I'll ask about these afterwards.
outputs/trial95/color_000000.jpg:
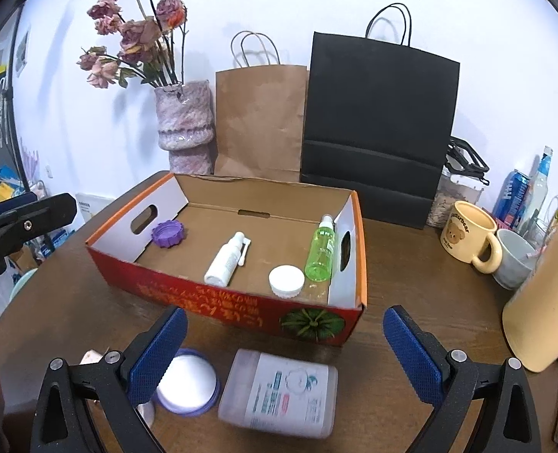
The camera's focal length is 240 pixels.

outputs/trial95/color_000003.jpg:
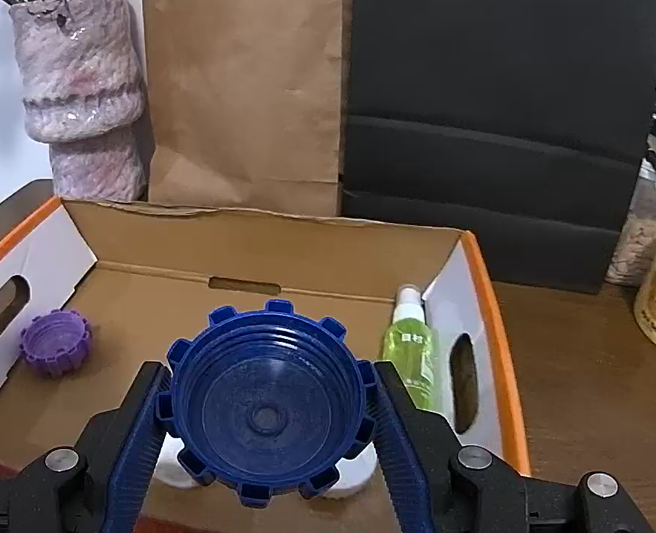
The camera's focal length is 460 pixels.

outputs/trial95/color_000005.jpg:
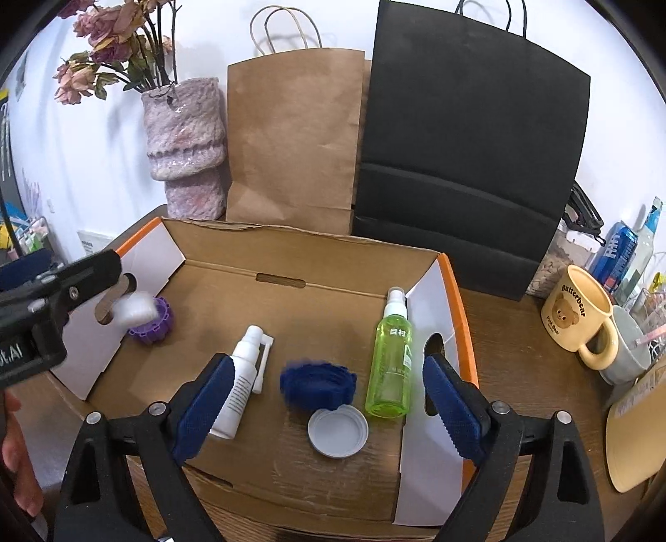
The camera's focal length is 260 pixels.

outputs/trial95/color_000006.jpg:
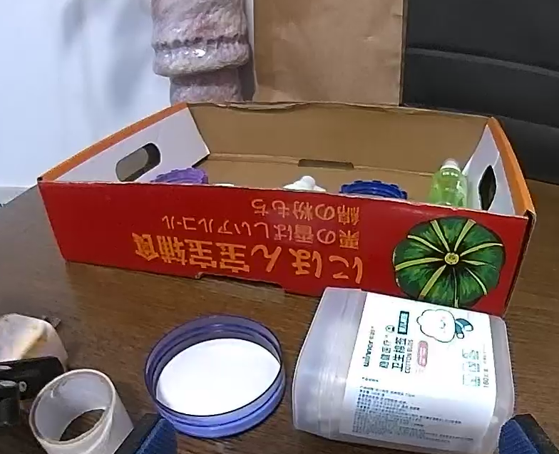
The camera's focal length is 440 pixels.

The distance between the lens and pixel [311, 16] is 50.3cm.
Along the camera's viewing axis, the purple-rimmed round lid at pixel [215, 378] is 20.3cm out.
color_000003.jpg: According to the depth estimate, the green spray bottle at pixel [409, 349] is 27.4cm from the camera.
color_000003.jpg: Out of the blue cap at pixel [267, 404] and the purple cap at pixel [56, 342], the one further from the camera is the purple cap.
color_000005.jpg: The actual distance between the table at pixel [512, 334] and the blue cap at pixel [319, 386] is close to 23.8cm.
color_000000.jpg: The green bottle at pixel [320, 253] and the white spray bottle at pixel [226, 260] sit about 11.8cm from each other.
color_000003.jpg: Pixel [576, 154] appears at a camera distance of 31.8cm.
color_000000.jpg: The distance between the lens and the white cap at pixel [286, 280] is 26.7cm.
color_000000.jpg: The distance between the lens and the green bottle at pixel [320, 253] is 29.4cm.
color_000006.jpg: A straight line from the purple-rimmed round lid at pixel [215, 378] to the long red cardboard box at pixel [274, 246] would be 8.2cm long.
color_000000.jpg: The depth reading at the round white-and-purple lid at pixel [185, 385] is 16.9cm.
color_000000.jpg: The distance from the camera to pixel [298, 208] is 38.9cm.
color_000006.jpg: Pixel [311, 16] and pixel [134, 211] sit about 36.6cm from each other.
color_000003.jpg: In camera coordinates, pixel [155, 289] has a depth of 34.7cm.
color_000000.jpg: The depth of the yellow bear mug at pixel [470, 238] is 29.3cm.
